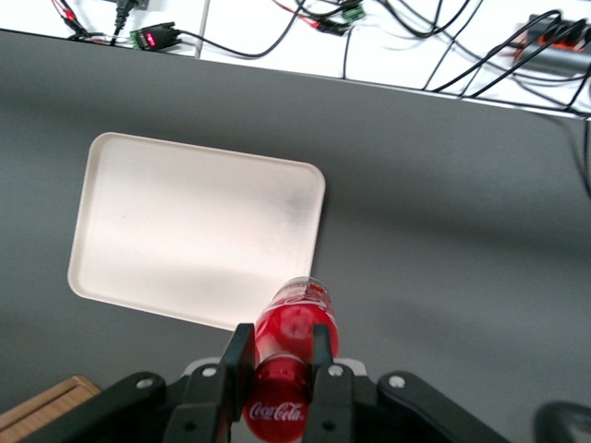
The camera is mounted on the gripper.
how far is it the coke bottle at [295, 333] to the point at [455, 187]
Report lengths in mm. 428 mm.
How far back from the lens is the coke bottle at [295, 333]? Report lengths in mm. 166 mm.
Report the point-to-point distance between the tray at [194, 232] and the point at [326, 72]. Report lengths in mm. 319 mm.
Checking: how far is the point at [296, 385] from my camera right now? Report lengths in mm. 127 mm.
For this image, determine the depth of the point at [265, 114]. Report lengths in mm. 542 mm.
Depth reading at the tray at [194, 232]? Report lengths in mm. 552 mm.
